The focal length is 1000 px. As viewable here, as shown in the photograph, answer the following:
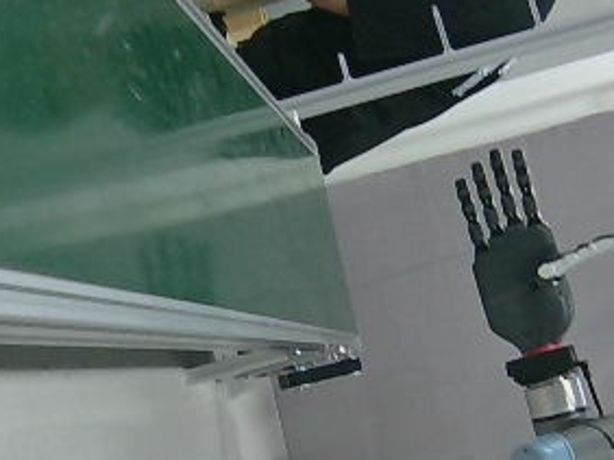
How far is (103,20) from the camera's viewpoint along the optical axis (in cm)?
60.9

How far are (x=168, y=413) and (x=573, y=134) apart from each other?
2.795 ft

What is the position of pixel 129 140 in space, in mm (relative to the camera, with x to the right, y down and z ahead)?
(-103, -51, 597)

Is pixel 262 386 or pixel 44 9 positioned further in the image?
pixel 262 386

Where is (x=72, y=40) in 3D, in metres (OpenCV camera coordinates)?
(-0.123, -0.099, 0.547)

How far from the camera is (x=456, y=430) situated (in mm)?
1615

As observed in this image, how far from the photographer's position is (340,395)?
1660 mm

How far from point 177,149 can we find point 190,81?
0.365ft

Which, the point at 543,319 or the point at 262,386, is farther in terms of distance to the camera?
the point at 262,386

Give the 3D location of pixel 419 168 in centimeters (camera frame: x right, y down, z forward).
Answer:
(18.4, -9.9, 167.0)

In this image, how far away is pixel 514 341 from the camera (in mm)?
1299

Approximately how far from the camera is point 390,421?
5.376 feet

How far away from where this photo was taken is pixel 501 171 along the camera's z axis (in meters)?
1.354

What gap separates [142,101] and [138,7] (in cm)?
8.1

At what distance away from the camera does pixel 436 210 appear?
1.657 metres

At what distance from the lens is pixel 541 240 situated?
1.280m

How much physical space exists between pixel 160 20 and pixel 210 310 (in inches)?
8.49

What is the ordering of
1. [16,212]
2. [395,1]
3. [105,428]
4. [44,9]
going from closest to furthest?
[16,212]
[44,9]
[105,428]
[395,1]

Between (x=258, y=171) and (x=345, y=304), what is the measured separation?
40.6cm

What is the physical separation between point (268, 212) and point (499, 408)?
78.2cm

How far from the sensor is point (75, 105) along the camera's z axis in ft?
1.721

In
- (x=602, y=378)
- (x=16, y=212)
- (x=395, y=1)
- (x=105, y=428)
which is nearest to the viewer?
(x=16, y=212)

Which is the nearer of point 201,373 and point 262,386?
point 201,373
